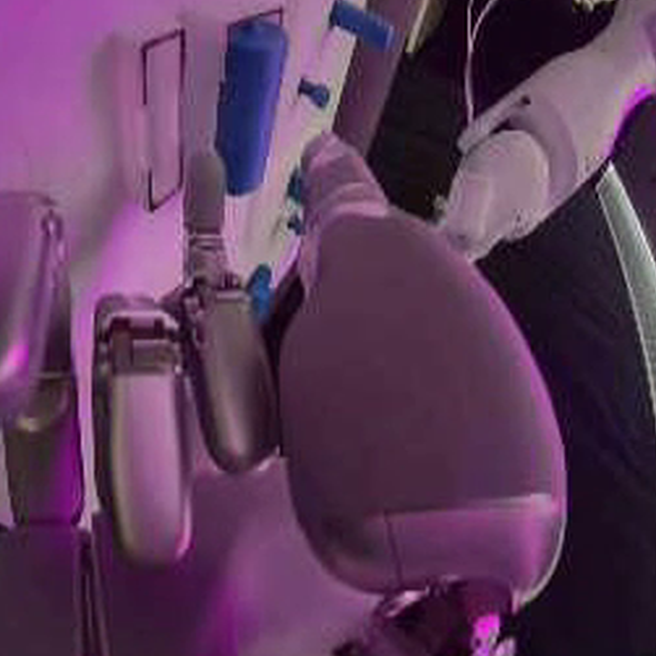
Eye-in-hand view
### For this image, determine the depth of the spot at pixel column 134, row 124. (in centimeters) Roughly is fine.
10 centimeters.

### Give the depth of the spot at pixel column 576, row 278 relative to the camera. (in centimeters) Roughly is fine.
173 centimeters.

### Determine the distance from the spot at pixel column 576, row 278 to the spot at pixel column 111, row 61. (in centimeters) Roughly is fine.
221 centimeters.

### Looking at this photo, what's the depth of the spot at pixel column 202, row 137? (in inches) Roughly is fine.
5 inches.

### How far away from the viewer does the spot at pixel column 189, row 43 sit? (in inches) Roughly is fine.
4 inches.

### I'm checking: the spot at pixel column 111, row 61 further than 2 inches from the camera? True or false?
True.

